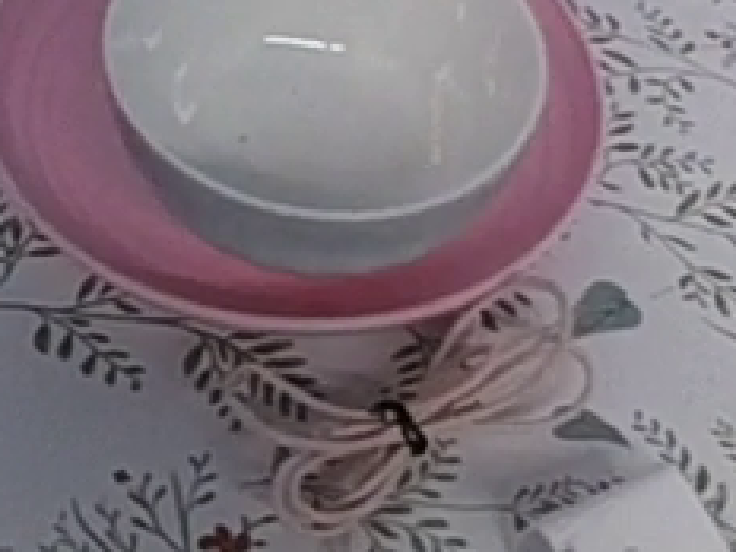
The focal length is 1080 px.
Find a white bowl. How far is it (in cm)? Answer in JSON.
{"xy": [325, 65], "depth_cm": 32.1}
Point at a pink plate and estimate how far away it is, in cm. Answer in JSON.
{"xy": [65, 166], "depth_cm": 30.8}
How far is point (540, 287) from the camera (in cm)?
31.5
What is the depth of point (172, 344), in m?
0.30
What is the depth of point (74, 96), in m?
0.32
